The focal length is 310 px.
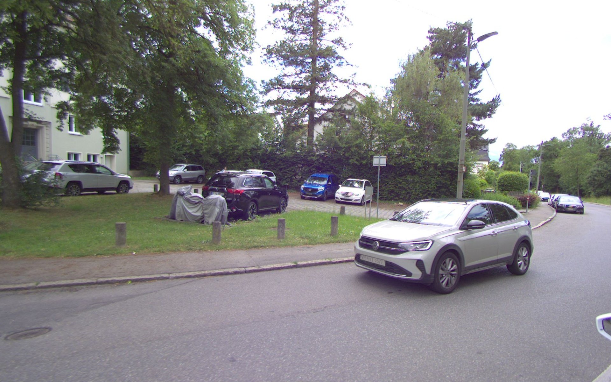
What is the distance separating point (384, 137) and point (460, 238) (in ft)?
57.3

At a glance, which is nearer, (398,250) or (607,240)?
(398,250)

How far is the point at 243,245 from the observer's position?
7.52m

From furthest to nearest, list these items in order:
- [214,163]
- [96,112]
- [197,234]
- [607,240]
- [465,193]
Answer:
[214,163]
[465,193]
[96,112]
[607,240]
[197,234]

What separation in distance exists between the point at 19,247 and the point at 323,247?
6.39 m

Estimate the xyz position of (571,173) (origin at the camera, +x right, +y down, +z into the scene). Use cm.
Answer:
(6350, -465, 7547)

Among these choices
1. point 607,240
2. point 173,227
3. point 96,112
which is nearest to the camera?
point 173,227

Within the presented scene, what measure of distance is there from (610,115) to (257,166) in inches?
3715

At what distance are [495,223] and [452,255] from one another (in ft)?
3.35

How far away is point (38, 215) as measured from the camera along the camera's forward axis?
9.29 meters

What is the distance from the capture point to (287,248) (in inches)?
300

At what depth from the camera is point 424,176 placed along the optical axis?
21.8 m

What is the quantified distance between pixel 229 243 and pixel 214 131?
7.85 meters

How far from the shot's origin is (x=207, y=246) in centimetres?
719

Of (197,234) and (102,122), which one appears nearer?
(197,234)

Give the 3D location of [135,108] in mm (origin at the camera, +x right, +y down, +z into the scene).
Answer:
(-6978, -3303, 12661)

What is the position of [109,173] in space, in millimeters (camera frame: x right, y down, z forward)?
(-10108, -950, 15976)

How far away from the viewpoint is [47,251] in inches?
237

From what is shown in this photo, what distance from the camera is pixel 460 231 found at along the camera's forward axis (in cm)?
535

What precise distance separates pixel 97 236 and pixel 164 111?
7070 millimetres

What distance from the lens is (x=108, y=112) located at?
14731 millimetres

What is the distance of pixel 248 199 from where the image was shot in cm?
1143
